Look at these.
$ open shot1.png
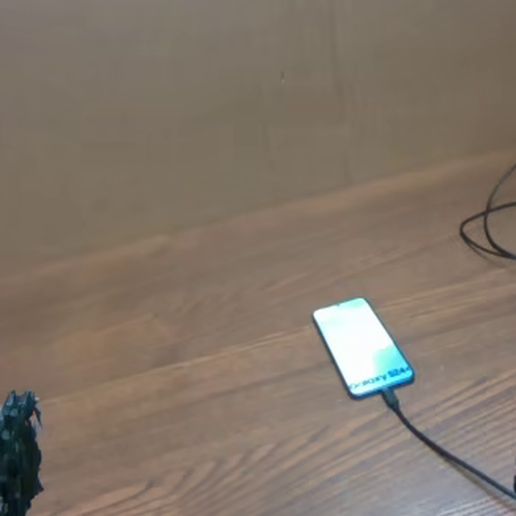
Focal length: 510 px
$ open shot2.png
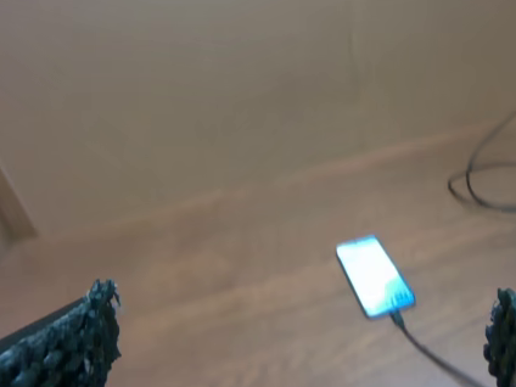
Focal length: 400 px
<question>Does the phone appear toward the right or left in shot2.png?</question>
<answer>right</answer>
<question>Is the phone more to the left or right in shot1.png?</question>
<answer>right</answer>
